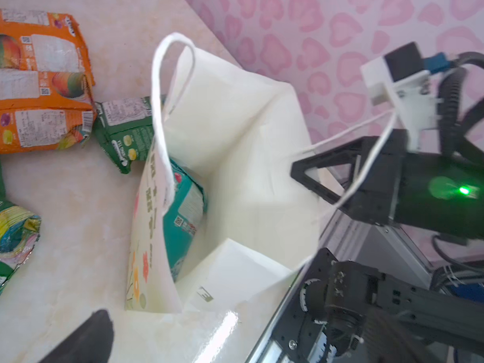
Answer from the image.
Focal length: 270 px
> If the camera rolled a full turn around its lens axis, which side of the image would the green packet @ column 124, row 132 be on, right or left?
Left.
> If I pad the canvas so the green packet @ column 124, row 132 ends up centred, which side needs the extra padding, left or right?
Left.
